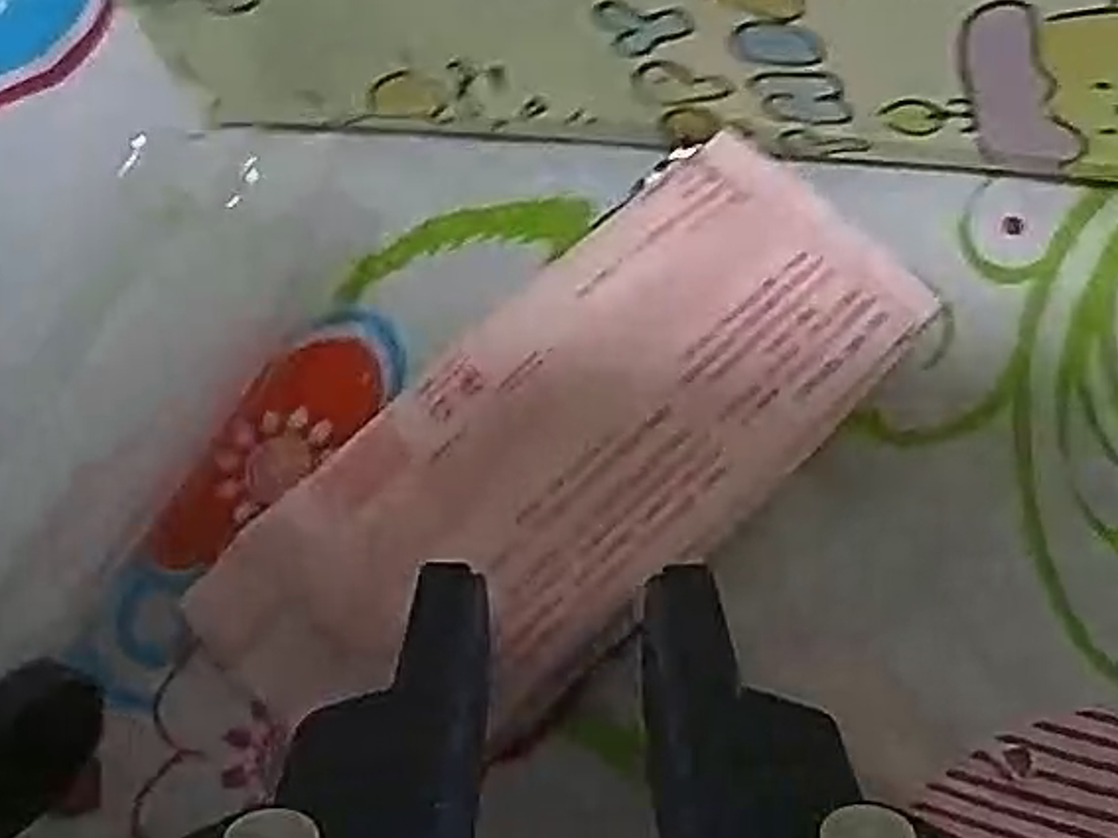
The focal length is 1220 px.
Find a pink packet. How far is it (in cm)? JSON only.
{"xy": [594, 438], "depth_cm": 14.3}
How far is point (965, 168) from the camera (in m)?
0.164
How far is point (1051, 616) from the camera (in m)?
0.128
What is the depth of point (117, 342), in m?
0.168
